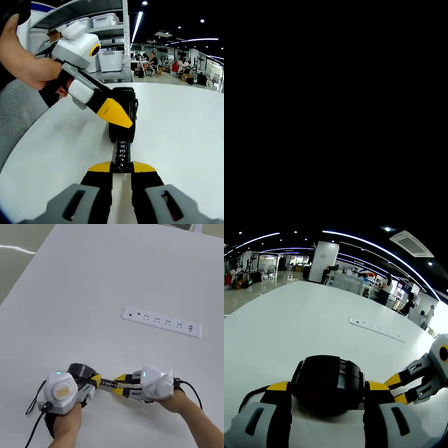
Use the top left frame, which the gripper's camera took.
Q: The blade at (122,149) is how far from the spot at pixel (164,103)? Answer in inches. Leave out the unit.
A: 9.2
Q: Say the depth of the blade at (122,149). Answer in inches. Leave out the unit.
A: 5.2
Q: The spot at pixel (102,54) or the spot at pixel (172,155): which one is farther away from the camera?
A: spot at pixel (102,54)
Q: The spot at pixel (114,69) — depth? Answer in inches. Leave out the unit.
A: 43.8
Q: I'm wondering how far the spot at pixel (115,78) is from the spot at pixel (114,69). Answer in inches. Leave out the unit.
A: 8.1
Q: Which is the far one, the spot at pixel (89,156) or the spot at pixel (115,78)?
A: spot at pixel (115,78)
